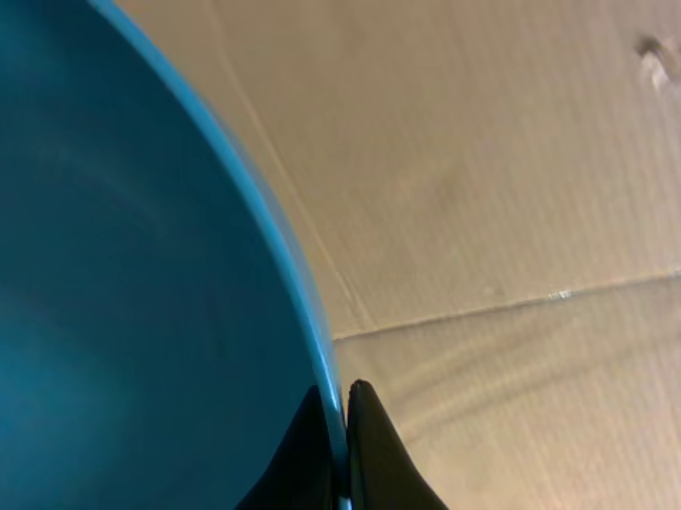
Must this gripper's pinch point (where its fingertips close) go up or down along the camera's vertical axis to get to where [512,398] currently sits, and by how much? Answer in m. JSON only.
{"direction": "down", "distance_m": 0.063}

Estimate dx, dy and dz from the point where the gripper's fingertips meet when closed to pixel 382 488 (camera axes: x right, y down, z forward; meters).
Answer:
(0.008, -0.004, -0.035)

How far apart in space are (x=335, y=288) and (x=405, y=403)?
0.349 feet

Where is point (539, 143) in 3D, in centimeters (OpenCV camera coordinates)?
(10.1, -5.7, 23.6)

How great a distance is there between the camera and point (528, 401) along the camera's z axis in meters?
0.312

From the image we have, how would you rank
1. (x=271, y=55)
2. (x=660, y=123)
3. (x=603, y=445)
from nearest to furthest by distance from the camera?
(x=660, y=123), (x=271, y=55), (x=603, y=445)

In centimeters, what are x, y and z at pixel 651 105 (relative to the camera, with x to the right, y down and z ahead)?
(14.4, -6.9, 21.4)

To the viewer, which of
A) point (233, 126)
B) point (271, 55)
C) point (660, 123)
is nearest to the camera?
point (660, 123)

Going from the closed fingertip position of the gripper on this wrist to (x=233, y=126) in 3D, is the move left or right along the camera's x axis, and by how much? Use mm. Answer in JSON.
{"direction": "left", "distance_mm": 64}

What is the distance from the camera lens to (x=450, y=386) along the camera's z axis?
1.072 feet

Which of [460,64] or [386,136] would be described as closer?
[460,64]

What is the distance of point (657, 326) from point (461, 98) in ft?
0.555

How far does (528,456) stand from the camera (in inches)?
13.14

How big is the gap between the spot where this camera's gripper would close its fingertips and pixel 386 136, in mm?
194

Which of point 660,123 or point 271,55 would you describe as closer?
point 660,123

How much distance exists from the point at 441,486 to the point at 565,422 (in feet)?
0.399

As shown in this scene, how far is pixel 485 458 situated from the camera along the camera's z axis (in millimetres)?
347

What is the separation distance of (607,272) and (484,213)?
0.074 meters

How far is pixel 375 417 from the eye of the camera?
0.078 meters

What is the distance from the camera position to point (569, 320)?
0.276m

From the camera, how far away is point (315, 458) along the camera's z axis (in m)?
0.067

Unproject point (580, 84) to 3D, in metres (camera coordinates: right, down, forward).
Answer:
(0.114, -0.081, 0.218)

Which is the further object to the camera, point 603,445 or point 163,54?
point 603,445

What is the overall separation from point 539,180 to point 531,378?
0.135 m

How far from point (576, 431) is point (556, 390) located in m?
0.037

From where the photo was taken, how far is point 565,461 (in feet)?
1.064

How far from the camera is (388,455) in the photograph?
0.221ft
